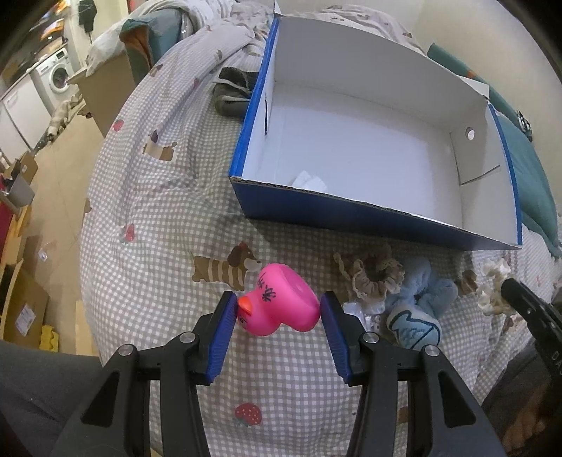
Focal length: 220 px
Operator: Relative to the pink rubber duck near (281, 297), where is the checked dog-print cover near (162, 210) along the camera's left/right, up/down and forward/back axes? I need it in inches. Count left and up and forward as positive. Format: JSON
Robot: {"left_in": 5.3, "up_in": 2.5, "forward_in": 4.6}
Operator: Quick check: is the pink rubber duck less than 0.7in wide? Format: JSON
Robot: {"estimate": false}
